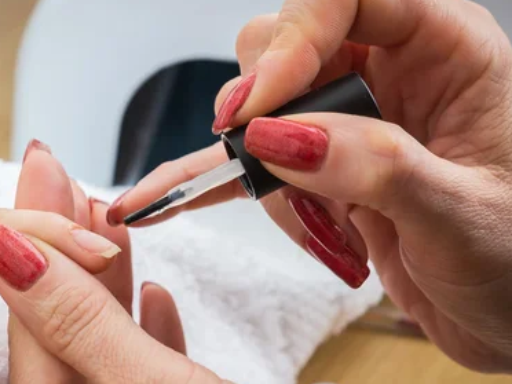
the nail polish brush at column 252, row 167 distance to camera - 35.8 cm
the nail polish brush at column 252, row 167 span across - 1.6 cm
